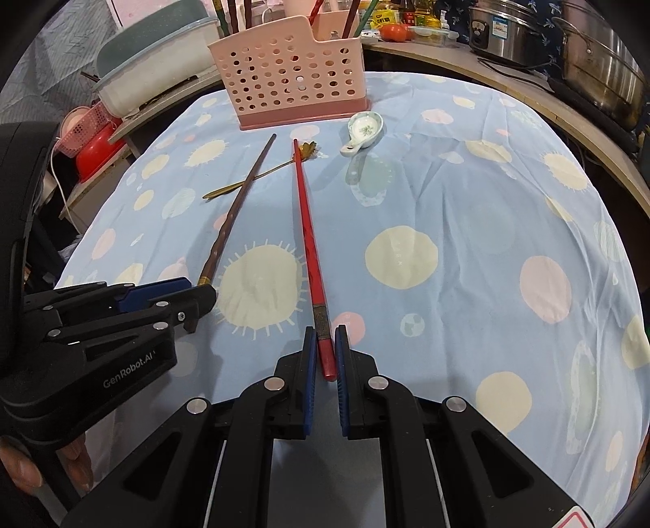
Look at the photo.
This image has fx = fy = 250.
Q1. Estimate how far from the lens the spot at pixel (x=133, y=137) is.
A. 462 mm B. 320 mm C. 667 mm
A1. A

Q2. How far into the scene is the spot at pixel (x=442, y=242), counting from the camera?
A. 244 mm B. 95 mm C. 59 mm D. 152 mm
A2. D

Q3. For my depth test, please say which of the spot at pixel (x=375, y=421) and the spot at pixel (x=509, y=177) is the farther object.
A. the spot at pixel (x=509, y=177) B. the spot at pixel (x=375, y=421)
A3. A

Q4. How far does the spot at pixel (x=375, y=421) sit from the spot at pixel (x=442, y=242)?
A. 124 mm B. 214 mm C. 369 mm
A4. A

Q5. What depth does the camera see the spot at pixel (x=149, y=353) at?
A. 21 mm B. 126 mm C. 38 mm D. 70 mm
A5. D

